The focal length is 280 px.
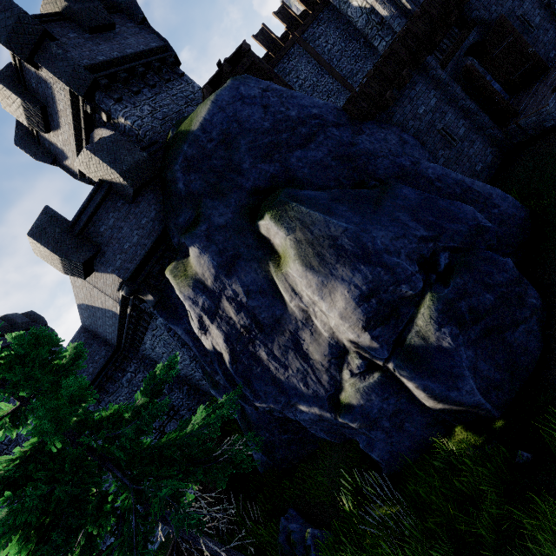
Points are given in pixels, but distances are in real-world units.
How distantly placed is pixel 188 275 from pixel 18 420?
17.0ft

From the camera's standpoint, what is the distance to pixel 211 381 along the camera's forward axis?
1122 centimetres

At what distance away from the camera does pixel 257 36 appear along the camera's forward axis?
16.7 meters

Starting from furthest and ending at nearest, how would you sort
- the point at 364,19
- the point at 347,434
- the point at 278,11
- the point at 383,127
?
1. the point at 278,11
2. the point at 364,19
3. the point at 383,127
4. the point at 347,434

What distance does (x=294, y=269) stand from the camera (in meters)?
6.73

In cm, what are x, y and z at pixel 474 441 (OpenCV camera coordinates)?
(383, 319, 542)

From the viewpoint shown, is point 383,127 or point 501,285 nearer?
point 501,285

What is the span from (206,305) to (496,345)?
693cm

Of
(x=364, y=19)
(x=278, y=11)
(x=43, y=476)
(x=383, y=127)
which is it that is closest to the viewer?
(x=43, y=476)

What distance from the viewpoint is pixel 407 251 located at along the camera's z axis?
19.5 ft

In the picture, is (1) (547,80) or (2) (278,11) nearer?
(1) (547,80)

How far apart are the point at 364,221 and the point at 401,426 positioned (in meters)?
4.69

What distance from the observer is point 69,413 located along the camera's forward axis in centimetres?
587

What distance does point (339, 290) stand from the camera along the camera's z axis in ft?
20.5

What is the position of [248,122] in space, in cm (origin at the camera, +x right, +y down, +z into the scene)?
(-94, -504, 898)

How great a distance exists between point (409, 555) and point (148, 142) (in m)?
13.2

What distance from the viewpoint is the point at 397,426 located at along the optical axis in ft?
20.5

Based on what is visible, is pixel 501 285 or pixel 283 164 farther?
pixel 283 164

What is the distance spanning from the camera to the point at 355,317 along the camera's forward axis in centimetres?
613

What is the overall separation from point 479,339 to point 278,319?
437cm

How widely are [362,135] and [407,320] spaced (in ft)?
19.9

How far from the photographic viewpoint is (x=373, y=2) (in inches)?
547

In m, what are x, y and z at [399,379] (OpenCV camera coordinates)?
(2.70, 2.25, 6.19)
